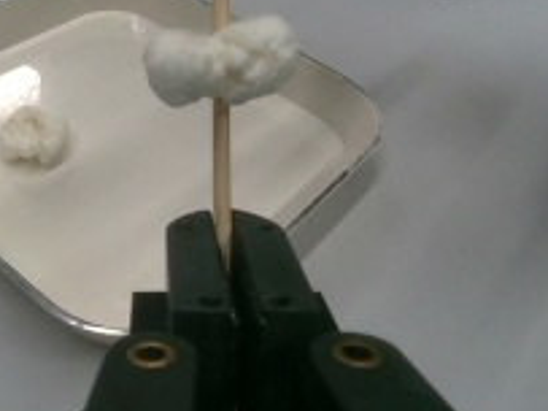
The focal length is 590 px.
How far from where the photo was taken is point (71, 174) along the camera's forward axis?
0.189 metres

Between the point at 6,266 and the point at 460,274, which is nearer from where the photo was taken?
the point at 6,266

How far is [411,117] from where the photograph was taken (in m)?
0.266

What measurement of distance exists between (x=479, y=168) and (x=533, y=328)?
2.92 inches

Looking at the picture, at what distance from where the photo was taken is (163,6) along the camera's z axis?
0.260 meters

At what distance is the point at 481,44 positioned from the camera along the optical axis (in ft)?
1.077

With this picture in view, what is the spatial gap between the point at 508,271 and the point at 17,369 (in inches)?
6.37

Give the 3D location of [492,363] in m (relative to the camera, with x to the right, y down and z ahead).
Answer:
(0.063, 0.047, 0.185)

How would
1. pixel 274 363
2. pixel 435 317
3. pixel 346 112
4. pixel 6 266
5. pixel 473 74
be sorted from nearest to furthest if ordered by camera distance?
pixel 274 363 → pixel 6 266 → pixel 435 317 → pixel 346 112 → pixel 473 74

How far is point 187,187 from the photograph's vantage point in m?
0.199

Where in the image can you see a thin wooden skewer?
[222, 160]

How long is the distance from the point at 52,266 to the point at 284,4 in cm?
20.7

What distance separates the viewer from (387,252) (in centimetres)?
20.6

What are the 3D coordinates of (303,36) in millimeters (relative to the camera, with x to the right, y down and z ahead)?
(13, -82, 295)

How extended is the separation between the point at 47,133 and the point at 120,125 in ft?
0.108

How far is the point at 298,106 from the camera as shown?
246 mm

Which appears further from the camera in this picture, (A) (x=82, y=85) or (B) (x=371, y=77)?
(B) (x=371, y=77)

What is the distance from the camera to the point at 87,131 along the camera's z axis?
0.672ft
